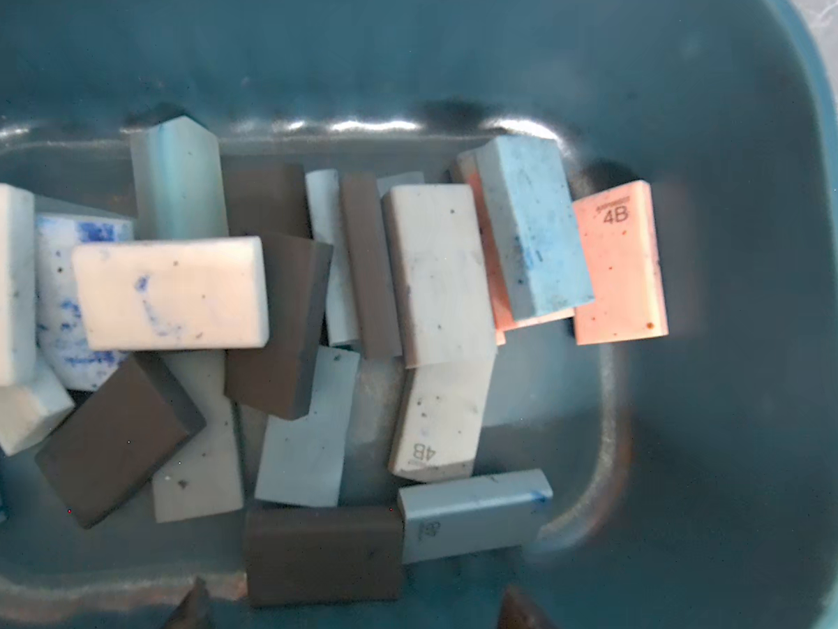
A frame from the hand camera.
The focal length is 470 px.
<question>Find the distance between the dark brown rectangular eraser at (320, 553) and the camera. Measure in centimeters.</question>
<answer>13.2 cm</answer>
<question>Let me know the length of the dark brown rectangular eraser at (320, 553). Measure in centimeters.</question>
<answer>4.4 cm</answer>
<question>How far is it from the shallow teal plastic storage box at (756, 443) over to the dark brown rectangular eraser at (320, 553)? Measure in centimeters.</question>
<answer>11.7 cm</answer>
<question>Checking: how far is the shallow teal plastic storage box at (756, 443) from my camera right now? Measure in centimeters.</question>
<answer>12.0 cm</answer>
